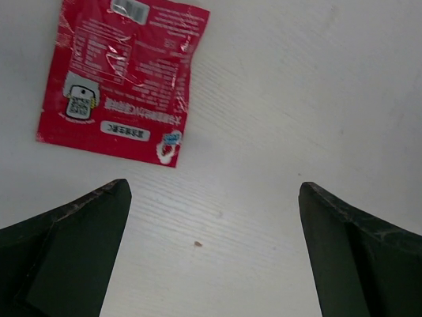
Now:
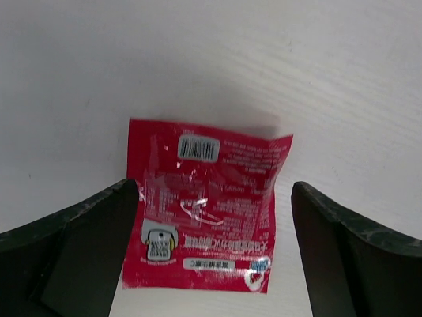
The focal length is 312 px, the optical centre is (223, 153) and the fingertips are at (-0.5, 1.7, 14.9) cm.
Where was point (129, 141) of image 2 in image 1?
out of view
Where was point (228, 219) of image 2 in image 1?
[148, 82]
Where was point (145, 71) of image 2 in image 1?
out of view
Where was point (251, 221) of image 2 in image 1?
[169, 85]
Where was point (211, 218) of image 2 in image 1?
[133, 79]
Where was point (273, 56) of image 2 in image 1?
out of view
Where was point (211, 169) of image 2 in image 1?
[138, 29]
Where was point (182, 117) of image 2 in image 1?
out of view
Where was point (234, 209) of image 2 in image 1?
[154, 70]
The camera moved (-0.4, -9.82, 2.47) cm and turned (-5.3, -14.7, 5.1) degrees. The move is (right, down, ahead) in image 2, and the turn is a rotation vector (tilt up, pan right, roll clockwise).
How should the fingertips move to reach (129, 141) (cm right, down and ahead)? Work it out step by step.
Same point in image 1: out of view, so can't triangulate
Depth: about 15.3 cm
Right of the camera = (x - centre x) * depth / focal length = (129 - 223) * 15.3 / 312 = -4.6 cm
Down from the camera = (y - centre y) * depth / focal length = (141 - 153) * 15.3 / 312 = -0.6 cm
From the fingertips = (right, down, depth) - fingertips = (-4.6, -0.6, 15.3) - (-0.5, 1.7, 14.9) = (-4.1, -2.3, 0.4) cm
Between the fingers? no
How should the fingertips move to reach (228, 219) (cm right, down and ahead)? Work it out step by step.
Same point in image 1: (148, 82)
Lens distortion: small
Without the rotation = (148, 82) rotated by (5.3, 14.7, -5.1) degrees = (221, 57)
Disparity in y = 57 - 219 = -162 px
Pixels from centre = 57 - 153 = -96 px
Depth = (focal length * move down - pixels from centre * move ahead) / disparity = (312 * (-9.82) - (-96) * 2.47) / (-162) = (-3063.84 - (-237.12)) / (-162) = -2826.72 / (-162) = 17.4 cm
Right of the camera = (x - centre x) * depth / focal length = (228 - 223) * 17.4 / 312 = 0.3 cm
Down from the camera = (y - centre y) * depth / focal length = (219 - 153) * 17.4 / 312 = 3.7 cm
From the fingertips = (right, down, depth) - fingertips = (0.3, 3.7, 17.4) - (-0.5, 1.7, 14.9) = (0.8, 2.0, 2.5) cm
Between the fingers? no
